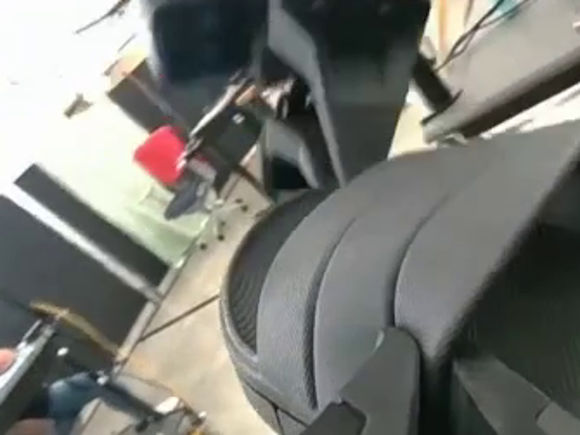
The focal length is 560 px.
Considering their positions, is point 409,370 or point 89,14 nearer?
point 409,370

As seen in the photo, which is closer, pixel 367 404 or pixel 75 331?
pixel 367 404

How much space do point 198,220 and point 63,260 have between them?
1.263m

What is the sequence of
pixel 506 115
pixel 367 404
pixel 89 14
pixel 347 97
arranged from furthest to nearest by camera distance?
pixel 89 14, pixel 506 115, pixel 347 97, pixel 367 404

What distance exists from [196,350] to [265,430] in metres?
1.465

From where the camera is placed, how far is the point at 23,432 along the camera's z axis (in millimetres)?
3071

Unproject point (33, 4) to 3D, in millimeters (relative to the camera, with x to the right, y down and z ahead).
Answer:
(-2079, -1744, 5084)

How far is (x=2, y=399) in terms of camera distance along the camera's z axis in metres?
2.839

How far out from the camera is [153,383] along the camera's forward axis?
3.612m

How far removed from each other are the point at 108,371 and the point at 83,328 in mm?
275

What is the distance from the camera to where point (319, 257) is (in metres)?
0.134

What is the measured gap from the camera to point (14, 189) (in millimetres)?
5114

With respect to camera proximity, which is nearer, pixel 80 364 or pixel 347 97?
pixel 347 97

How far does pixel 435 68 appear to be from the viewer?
1.024 metres

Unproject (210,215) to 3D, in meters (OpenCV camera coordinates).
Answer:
(-0.757, -0.006, 5.707)

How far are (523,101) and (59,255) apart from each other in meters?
4.939

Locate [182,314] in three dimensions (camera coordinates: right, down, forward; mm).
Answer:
(-879, 820, 4831)

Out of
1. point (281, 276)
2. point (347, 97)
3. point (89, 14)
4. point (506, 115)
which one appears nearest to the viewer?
point (281, 276)

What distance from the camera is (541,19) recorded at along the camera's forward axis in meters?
0.887

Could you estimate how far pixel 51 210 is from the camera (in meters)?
5.206

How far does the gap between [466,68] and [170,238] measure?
195.33 inches

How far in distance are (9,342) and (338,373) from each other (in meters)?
3.172

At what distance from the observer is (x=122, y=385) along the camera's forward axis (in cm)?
325.8
